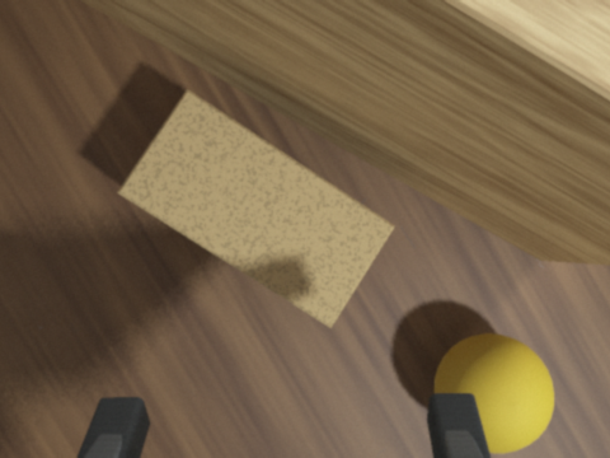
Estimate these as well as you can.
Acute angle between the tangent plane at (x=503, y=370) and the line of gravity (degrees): 55
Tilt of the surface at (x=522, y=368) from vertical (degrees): 52
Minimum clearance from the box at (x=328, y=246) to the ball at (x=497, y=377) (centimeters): 4.2
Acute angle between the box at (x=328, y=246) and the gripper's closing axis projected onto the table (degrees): 34
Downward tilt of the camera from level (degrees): 85
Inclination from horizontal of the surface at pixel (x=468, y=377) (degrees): 52
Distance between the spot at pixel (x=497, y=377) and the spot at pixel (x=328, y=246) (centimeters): 6.8
